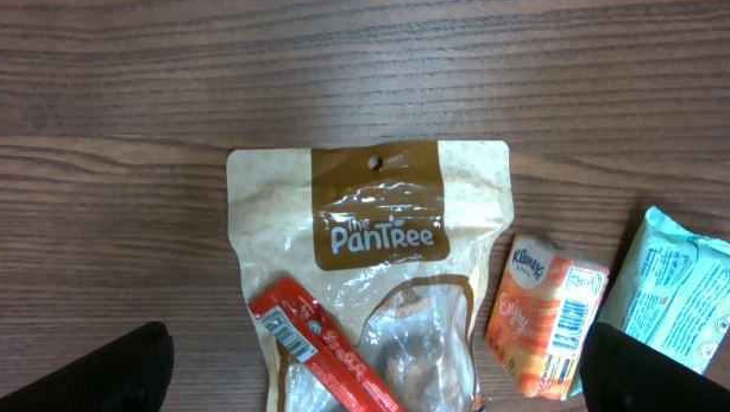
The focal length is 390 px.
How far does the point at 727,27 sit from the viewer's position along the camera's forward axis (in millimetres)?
223

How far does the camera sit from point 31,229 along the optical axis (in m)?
0.201

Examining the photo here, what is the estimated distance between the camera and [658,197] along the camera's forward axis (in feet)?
0.785

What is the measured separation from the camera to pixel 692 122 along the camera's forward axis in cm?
23.2

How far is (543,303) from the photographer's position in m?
0.192

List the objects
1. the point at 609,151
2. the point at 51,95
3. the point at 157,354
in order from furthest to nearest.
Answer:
the point at 609,151 → the point at 51,95 → the point at 157,354

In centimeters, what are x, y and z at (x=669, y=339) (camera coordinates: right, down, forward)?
(18.9, 8.3, 23.4)

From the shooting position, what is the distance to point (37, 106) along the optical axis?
0.627 feet

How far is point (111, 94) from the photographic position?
19.4cm

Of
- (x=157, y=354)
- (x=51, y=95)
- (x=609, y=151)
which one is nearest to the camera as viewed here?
(x=157, y=354)

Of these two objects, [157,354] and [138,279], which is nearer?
[157,354]

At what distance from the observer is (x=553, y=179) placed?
0.229m

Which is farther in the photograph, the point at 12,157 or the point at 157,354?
the point at 12,157

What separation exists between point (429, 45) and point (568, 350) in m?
0.172

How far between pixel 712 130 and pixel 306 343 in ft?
0.906

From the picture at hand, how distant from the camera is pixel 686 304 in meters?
0.228

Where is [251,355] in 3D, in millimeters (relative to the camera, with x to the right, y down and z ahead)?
(-67, 88, 228)

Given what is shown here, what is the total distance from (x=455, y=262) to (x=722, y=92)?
200 millimetres

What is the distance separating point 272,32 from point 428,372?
0.660 feet

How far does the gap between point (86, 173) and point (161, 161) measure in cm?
3.8

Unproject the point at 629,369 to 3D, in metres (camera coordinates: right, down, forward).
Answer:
(0.051, 0.032, 0.073)

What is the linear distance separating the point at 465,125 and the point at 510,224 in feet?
0.217

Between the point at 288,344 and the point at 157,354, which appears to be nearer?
the point at 157,354
